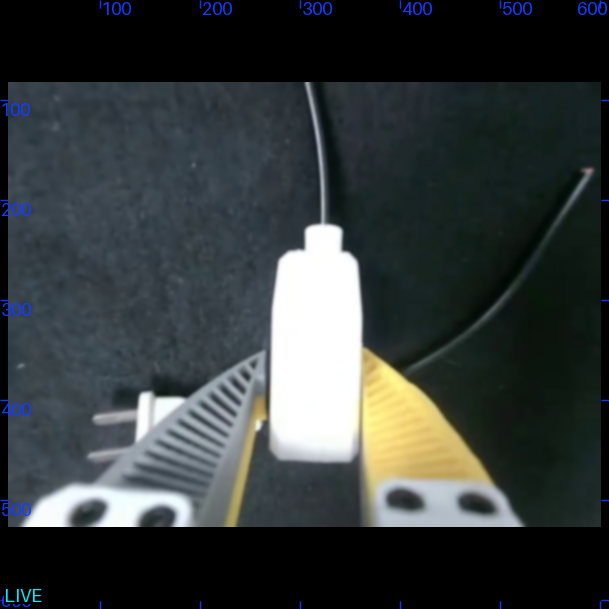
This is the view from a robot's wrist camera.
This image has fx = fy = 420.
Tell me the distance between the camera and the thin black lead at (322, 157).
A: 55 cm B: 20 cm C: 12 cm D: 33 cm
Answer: C
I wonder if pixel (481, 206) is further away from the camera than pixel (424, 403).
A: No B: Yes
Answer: B
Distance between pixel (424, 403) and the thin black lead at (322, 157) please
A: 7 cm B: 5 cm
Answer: A
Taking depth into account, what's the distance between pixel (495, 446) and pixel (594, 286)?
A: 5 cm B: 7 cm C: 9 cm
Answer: B
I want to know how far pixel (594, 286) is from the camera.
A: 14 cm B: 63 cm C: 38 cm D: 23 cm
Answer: A
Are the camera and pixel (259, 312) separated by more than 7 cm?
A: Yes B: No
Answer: A
